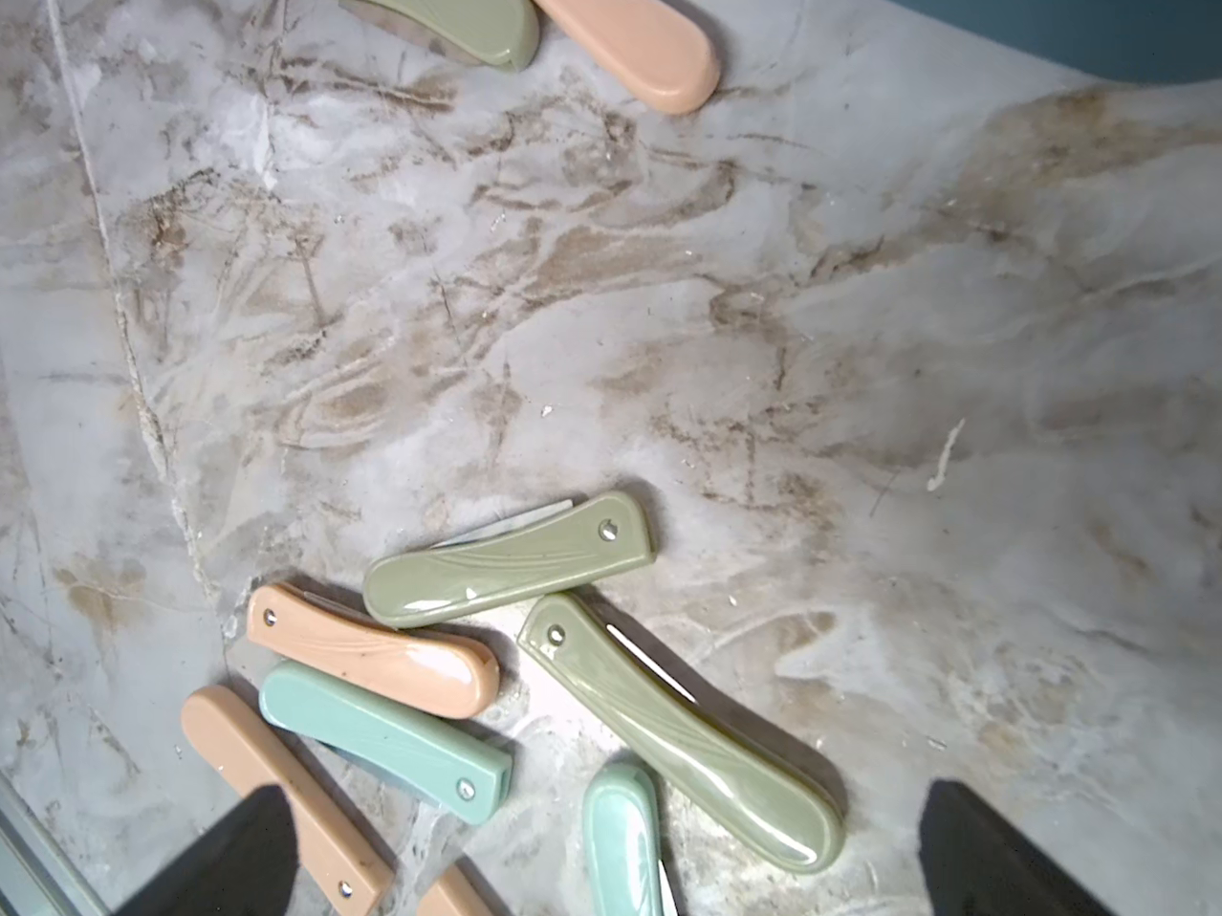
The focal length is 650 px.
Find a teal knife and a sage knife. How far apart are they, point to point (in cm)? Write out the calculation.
Teal knife: pixel (625, 875), depth ~ 17.8 cm
Sage knife: pixel (681, 735), depth ~ 17.2 cm
Offset in the image plane ~ 4.1 cm
Depth offset = 17.8 - 17.2 = 0.6 cm
Distance = sqrt(offset in the image plane**2 + depth offset**2) = sqrt(4.1**2 + 0.6**2) = 4.1 cm
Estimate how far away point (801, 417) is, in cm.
17.1
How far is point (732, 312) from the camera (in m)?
0.18
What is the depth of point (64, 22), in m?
0.28
